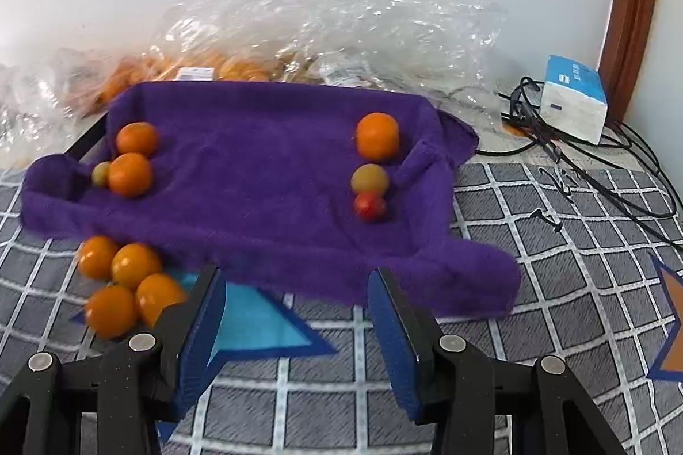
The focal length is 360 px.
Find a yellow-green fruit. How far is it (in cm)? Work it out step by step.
Position in the image: (369, 178)
Opposite edges: (351, 178), (389, 179)
Apparent size = √((389 - 351)² + (179 - 178)²) = 38 px
True size ≈ 2.8 cm
Distance from the camera = focal length · true size / apparent size = 360 · 2.8 / 38 = 26.5 cm
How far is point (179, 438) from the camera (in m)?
0.144
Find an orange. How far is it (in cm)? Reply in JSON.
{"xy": [130, 170], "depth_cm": 26.9}
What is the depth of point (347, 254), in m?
0.190
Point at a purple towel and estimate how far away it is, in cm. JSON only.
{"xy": [254, 165], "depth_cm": 30.3}
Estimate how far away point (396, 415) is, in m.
0.149
